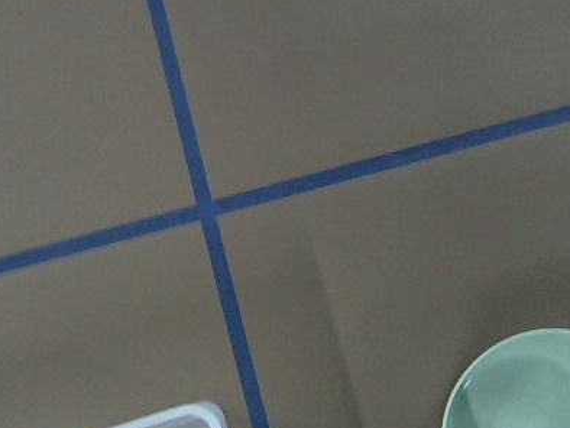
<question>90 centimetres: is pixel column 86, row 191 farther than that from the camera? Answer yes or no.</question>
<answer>no</answer>
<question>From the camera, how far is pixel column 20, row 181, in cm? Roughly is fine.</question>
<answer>41 centimetres</answer>
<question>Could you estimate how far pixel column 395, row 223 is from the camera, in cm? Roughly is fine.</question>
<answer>41 centimetres</answer>
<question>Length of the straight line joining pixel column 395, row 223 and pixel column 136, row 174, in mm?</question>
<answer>160 millimetres</answer>
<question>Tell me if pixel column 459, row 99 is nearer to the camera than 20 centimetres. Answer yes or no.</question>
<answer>no</answer>
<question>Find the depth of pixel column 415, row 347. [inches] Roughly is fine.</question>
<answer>16 inches</answer>
